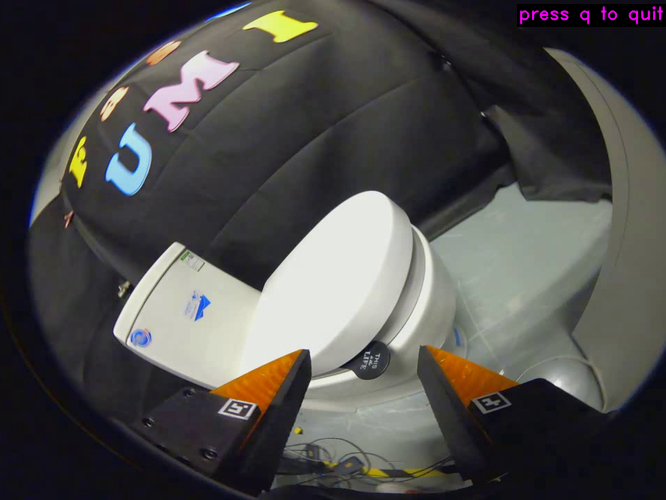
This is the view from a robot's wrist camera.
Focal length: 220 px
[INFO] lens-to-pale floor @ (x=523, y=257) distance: 53.1 centimeters.
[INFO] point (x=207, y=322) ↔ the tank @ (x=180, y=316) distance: 7.8 centimeters.
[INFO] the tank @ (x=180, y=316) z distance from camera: 42.4 centimeters.
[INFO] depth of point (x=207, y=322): 47.3 centimeters.
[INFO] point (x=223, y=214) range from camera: 78.0 centimeters.
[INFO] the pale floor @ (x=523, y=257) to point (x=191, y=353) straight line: 99.1 centimeters.
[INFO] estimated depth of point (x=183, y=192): 69.5 centimeters.
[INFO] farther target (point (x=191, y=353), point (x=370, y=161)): Point (x=370, y=161).
